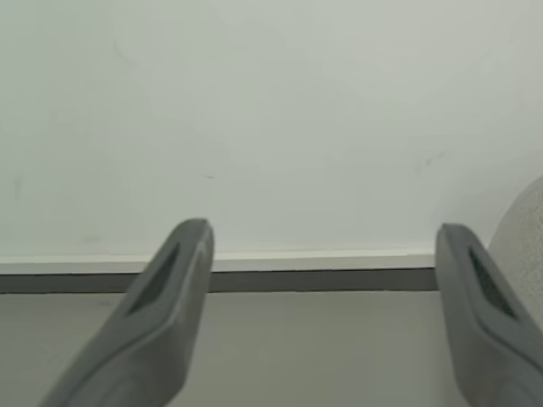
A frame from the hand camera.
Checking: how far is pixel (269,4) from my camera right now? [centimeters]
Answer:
63.7 cm
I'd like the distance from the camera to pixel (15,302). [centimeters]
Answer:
93.7 cm
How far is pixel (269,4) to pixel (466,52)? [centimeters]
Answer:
22.9 cm
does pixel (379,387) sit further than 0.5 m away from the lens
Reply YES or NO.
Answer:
YES
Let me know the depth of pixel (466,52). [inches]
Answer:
24.4 in
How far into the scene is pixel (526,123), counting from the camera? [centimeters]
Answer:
65.0 cm
